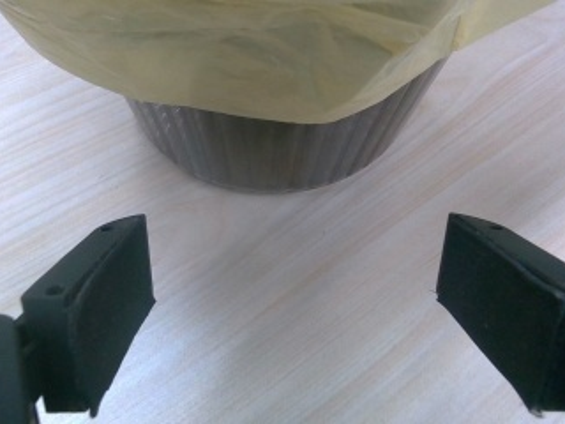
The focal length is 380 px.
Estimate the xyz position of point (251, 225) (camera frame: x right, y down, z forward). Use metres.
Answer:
(-0.016, 0.007, 0.197)

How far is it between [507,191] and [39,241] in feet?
0.815

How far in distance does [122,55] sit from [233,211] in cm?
10.3

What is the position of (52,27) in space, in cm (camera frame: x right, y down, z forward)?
(-6.5, -5.2, 10.4)

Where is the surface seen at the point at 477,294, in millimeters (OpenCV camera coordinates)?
(44, 18, 88)

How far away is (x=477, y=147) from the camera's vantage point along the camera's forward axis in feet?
0.747

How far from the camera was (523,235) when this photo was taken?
0.672ft

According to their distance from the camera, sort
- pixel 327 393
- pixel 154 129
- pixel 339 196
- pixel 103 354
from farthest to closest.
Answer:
pixel 339 196 > pixel 154 129 > pixel 327 393 > pixel 103 354

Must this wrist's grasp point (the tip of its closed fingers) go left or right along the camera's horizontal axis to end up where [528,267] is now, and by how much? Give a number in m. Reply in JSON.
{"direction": "right", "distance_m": 0.044}

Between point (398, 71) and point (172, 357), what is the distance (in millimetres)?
144

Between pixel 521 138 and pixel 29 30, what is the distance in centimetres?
24.9

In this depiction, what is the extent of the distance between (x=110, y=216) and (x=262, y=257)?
0.269ft

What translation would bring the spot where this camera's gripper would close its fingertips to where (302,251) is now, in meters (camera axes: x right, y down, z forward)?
(0.008, 0.012, 0.079)

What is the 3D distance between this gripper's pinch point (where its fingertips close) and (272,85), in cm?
4.5

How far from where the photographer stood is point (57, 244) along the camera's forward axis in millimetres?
186

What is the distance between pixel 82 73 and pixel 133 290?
80 millimetres

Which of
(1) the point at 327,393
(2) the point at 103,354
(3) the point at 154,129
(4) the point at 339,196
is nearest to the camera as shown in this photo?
(2) the point at 103,354

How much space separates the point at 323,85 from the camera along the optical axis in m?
0.111

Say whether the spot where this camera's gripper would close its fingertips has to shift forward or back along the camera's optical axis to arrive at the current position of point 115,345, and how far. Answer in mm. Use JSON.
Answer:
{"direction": "back", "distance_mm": 35}

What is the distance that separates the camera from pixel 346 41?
0.320ft

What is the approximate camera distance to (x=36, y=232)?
0.615 ft

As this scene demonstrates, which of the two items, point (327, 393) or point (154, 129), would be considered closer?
point (327, 393)

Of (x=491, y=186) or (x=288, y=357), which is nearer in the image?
(x=288, y=357)

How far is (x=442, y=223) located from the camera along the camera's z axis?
0.205 m

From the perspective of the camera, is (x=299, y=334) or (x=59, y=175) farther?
(x=59, y=175)

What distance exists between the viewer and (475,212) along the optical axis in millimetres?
209

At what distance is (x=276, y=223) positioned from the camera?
198 mm
